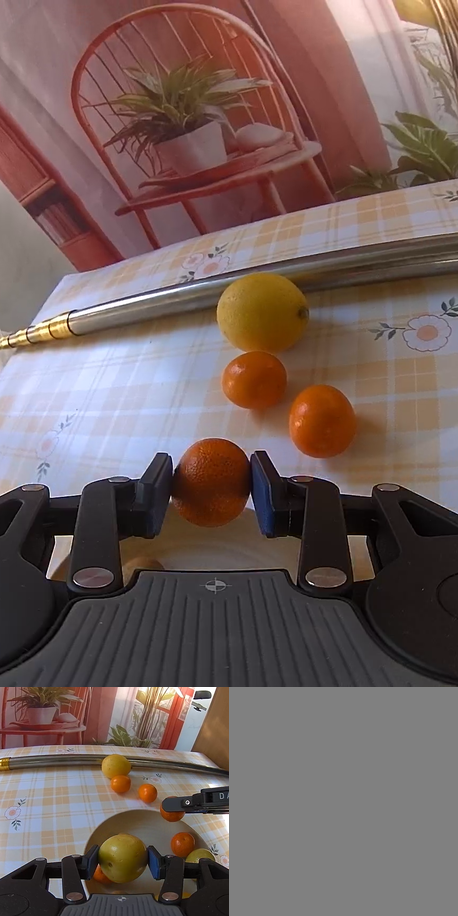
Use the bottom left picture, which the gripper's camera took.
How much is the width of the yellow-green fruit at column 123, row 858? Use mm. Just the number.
40
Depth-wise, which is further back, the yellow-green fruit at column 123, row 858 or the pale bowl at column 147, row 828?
pale bowl
